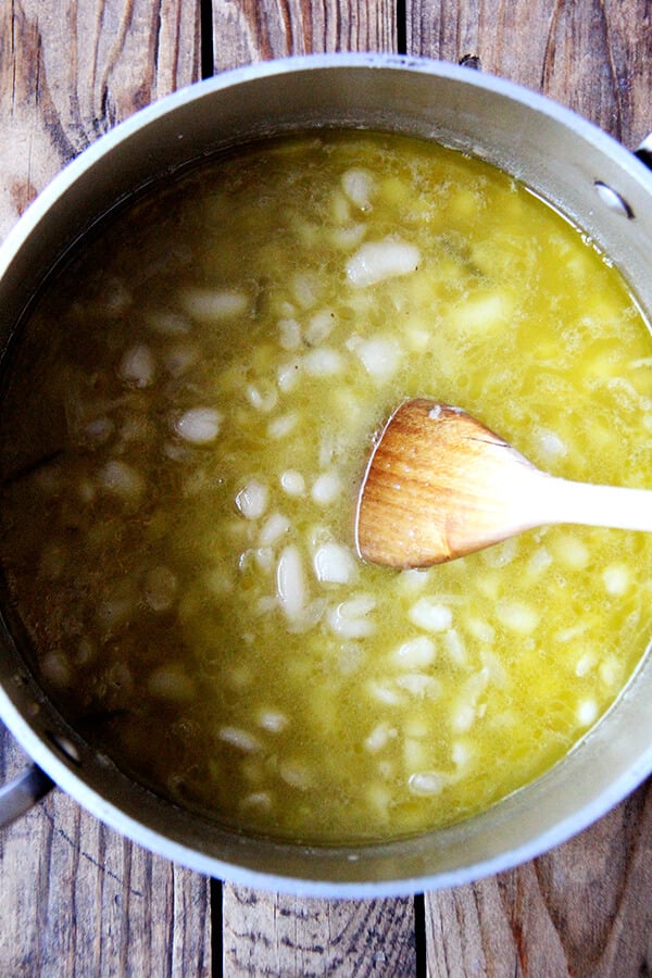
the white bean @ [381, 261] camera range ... 46 centimetres
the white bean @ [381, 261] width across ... 1 centimetre
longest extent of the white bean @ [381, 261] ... 2 centimetres
